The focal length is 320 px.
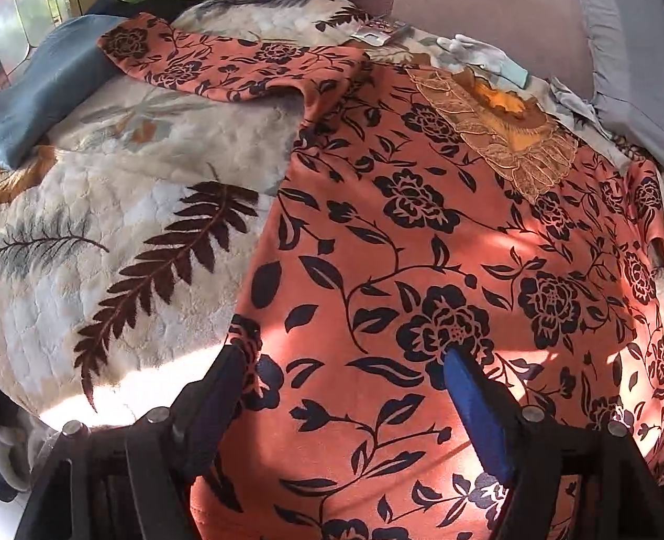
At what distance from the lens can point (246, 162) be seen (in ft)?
0.885

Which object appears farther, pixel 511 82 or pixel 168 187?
pixel 511 82

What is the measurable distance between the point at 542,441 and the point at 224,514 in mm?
180

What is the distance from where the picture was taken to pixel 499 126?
1.123 ft

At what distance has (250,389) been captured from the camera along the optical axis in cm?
18.0

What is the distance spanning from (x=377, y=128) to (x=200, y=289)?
230mm

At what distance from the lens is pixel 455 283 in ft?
0.739

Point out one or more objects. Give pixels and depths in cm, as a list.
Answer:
- white glove (475, 45): 42.3 cm

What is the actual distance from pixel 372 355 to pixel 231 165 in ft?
0.649

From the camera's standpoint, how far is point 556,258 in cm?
25.2

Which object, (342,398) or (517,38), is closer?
(342,398)

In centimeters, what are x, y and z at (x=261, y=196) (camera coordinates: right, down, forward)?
(-5.5, -5.7, 24.4)

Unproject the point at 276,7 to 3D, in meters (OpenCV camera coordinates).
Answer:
(-0.102, -0.460, 0.421)

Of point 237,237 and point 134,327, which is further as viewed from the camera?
point 237,237

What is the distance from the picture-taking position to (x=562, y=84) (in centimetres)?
42.7

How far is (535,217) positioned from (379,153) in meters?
0.175

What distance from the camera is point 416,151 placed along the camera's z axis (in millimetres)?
296

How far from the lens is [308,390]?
0.602 feet
